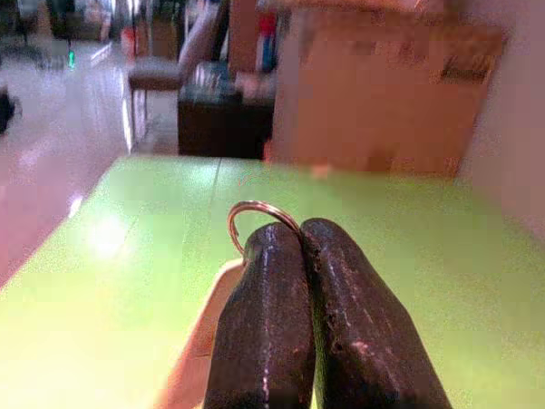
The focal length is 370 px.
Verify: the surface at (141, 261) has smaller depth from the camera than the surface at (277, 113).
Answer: yes
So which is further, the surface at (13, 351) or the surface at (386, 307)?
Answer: the surface at (13, 351)
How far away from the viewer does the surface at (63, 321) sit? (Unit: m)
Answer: about 0.309 m
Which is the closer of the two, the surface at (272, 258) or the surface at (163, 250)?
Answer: the surface at (272, 258)
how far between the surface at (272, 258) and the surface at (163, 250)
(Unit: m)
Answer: about 0.359 m
